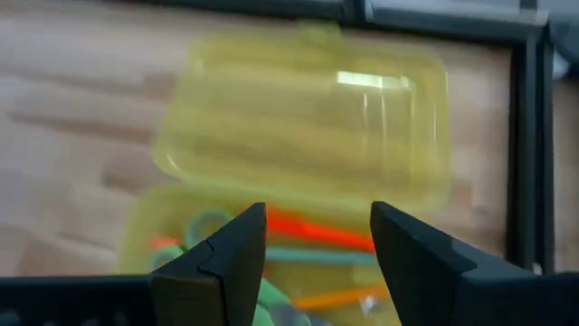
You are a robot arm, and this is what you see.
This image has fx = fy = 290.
Fingertips to the marker at (x=317, y=230), what's the distance? Roughly is fine.

13 centimetres.

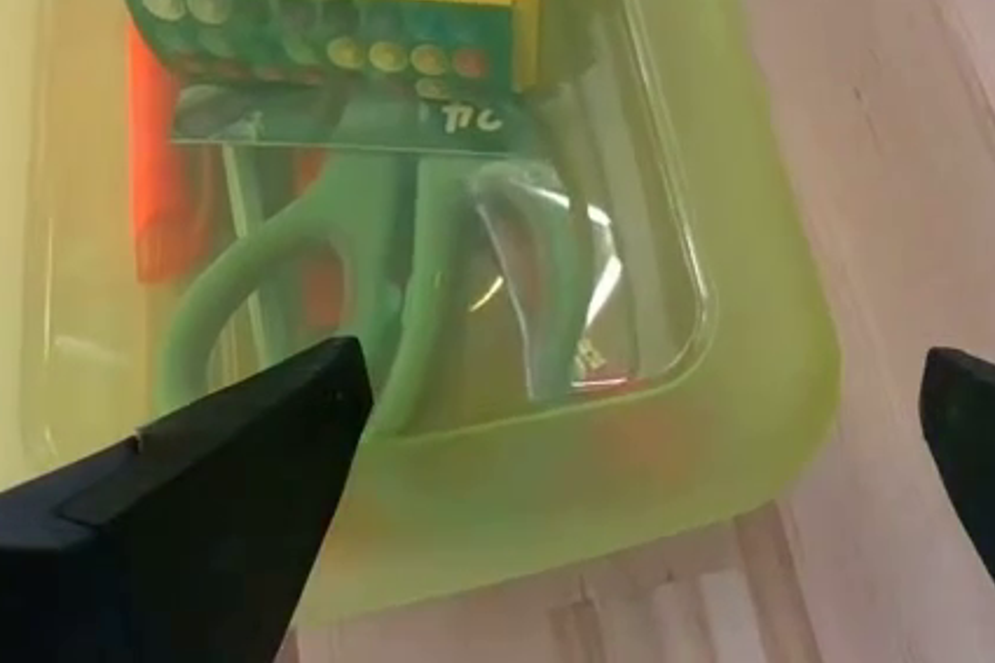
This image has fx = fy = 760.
Fingertips to the green-handled scissors at (x=385, y=282), what's the distance? Roughly is fine.

6 centimetres.

